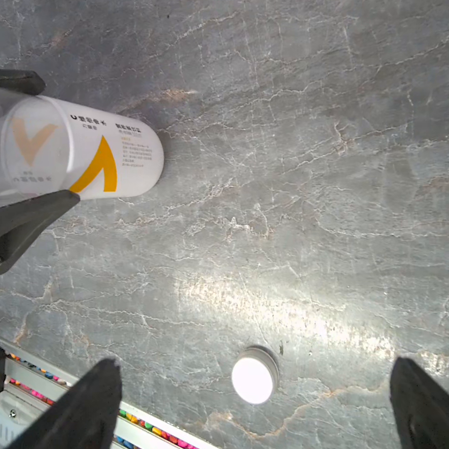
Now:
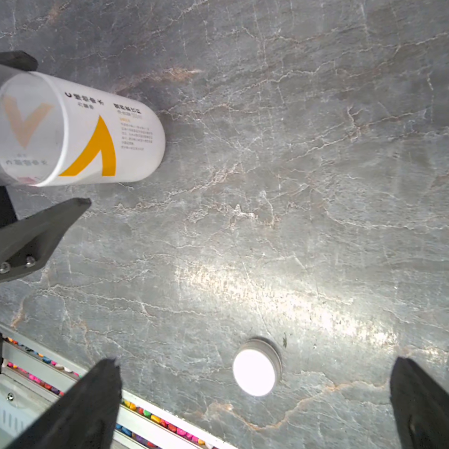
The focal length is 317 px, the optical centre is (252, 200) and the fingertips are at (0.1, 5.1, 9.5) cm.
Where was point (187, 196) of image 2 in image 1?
[185, 210]
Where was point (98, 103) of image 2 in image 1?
[100, 124]
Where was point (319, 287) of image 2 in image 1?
[313, 295]
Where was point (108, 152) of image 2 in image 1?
[110, 169]
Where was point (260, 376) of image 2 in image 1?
[258, 384]
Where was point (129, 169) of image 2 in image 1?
[130, 185]
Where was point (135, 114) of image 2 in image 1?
[135, 133]
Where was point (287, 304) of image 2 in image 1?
[283, 312]
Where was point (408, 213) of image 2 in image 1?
[394, 222]
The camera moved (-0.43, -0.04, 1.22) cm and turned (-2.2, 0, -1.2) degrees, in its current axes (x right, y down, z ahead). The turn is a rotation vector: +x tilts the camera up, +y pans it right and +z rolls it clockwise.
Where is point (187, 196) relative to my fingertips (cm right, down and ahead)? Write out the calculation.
Match in image 1: (185, 210)
Lens distortion: small
Corrected for the turn = (185, 210) rotated by (2.2, 0, 1.2) degrees = (185, 196)
Disparity in x = 185 - 187 = -2 px, too small to triangulate
Depth ~ 28.2 cm
Right of the camera = (x - centre x) * depth / focal length = (187 - 252) * 28.2 / 317 = -5.8 cm
Down from the camera = (y - centre y) * depth / focal length = (196 - 200) * 28.2 / 317 = -0.4 cm
Offset = (right, down, depth) - fingertips = (-5.8, -0.4, 28.2) - (0.1, 5.1, 9.5) = (-5.9, -5.5, 18.7) cm
Would the fingertips close on that exact spot? no
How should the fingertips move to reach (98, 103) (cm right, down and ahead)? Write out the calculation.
Match in image 1: (100, 124)
Lens distortion: small
Corrected for the turn = (100, 124) rotated by (2.2, 0, 1.2) degrees = (100, 108)
Disparity in y = 108 - 103 = 5 px, too small to triangulate
Depth ~ 21.5 cm
Right of the camera ~ -10.5 cm
Down from the camera ~ -6.1 cm
Offset = (right, down, depth) - fingertips = (-10.5, -6.1, 21.5) - (0.1, 5.1, 9.5) = (-10.6, -11.2, 12.0) cm
Would the fingertips close on that exact spot? no
